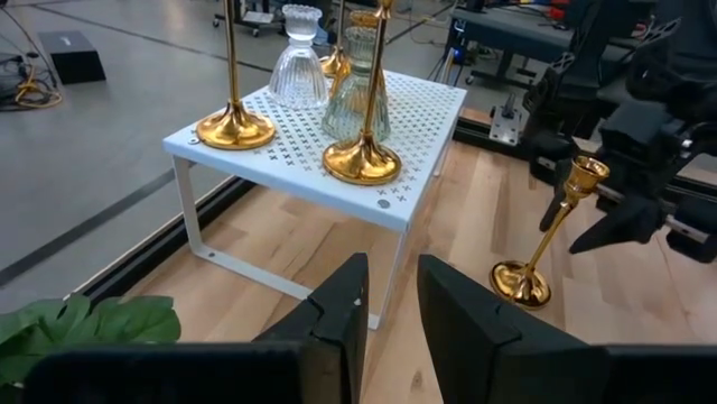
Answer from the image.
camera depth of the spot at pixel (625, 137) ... 0.32 m
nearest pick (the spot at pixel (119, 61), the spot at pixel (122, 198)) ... the spot at pixel (122, 198)
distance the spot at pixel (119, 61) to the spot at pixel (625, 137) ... 3.67 m
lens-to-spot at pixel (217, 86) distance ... 2.85 m
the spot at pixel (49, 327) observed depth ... 0.18 m
